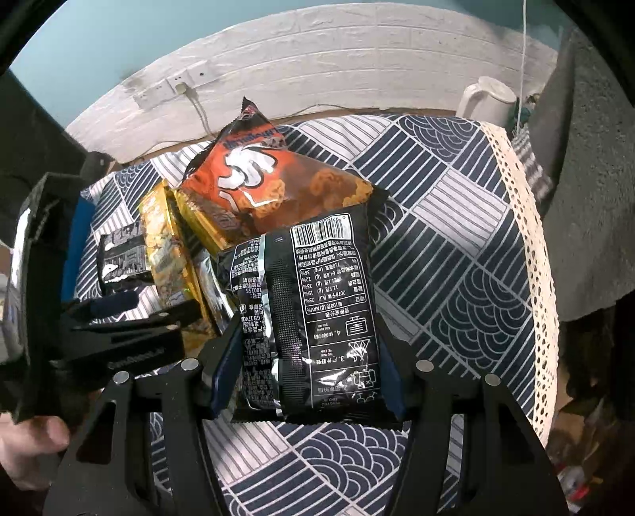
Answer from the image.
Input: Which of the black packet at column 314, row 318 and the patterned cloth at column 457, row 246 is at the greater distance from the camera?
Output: The patterned cloth, it's more distant.
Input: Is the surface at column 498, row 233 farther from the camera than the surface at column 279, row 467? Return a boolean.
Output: true
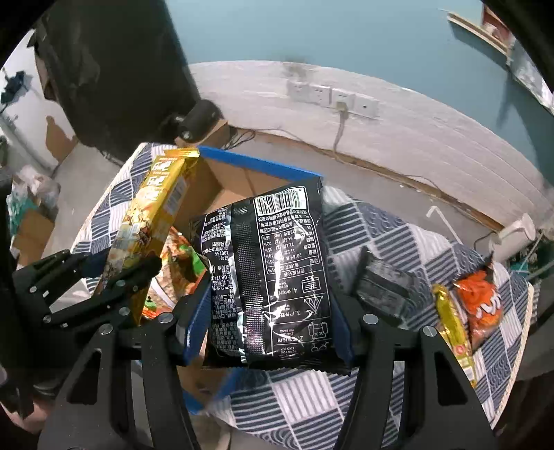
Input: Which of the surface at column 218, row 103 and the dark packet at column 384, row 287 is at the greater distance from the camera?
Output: The surface at column 218, row 103, it's more distant.
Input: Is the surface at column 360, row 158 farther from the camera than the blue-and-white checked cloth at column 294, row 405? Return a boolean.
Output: true
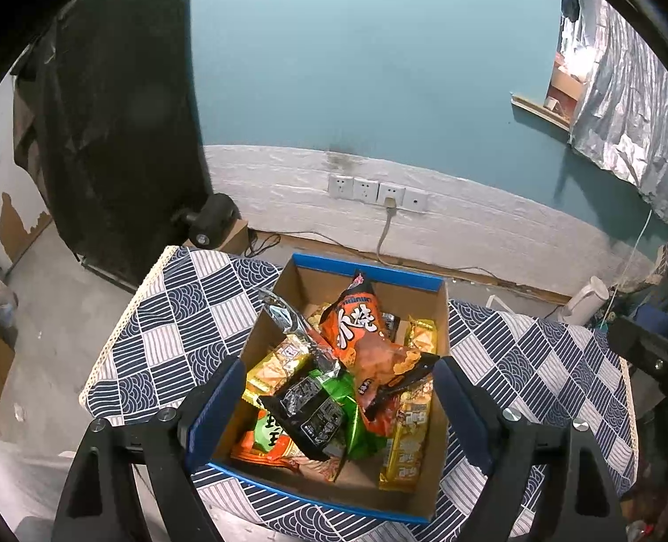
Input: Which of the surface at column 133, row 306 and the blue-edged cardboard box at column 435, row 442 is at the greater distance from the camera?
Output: The surface at column 133, row 306, it's more distant.
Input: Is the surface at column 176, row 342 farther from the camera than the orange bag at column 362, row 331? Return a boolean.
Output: true
